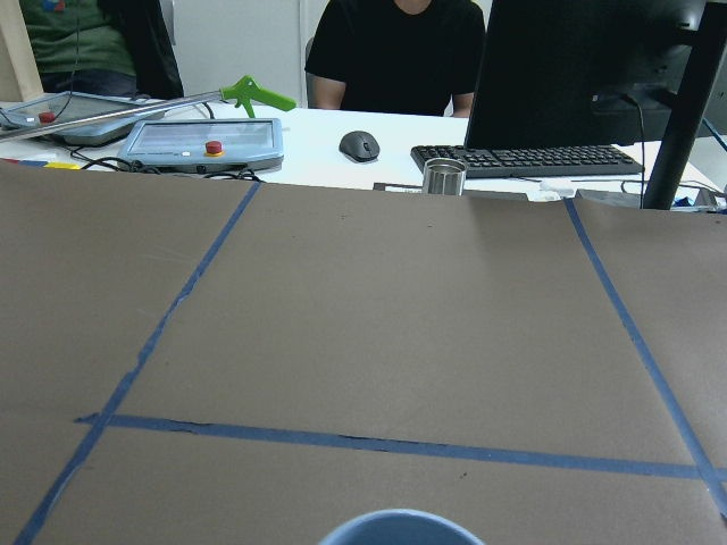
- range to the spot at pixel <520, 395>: 385 mm.
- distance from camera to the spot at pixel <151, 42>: 1571 mm.
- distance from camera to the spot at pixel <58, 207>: 609 mm.
